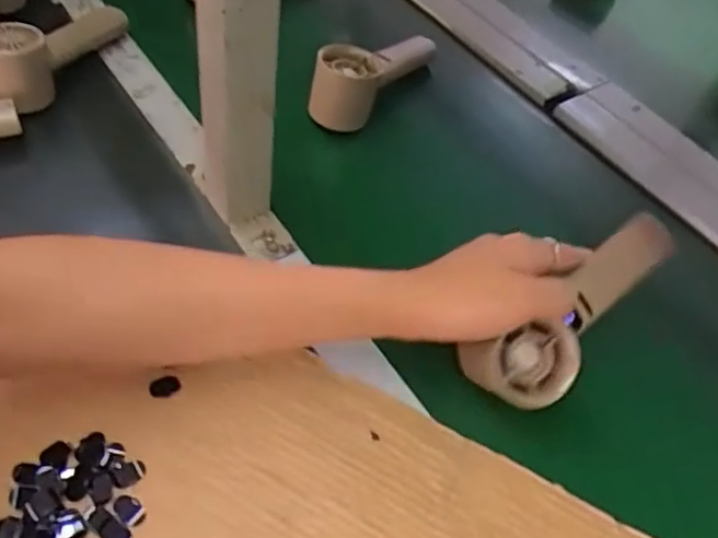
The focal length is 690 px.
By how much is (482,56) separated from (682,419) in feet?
1.289

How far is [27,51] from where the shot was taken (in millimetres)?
546

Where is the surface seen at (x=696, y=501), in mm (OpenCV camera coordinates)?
(286, 198, 607)

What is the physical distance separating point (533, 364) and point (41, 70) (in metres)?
0.461

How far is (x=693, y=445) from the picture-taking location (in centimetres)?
61.6

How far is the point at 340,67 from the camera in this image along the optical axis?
0.621 metres

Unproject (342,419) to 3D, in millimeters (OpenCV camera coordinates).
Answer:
(-11, 96, 443)

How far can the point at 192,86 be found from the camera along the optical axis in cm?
85.5

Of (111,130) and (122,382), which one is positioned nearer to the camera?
(122,382)

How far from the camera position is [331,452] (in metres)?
0.428

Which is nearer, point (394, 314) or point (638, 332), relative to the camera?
point (394, 314)

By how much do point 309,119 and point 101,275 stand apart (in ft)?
1.018

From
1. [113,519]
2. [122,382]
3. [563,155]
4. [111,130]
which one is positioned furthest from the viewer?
[563,155]

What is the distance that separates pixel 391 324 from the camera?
41.7 cm

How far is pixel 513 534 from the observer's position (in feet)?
1.335

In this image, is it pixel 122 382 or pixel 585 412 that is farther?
pixel 585 412

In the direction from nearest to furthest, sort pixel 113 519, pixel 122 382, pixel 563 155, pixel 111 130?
pixel 113 519 < pixel 122 382 < pixel 111 130 < pixel 563 155

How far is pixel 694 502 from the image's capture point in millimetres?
607

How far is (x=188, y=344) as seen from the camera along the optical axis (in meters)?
0.394

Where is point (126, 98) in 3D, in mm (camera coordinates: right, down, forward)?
(-210, -154, 614)

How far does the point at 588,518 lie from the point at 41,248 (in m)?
0.350

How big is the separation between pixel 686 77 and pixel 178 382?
1148 millimetres

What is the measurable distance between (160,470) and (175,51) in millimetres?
574
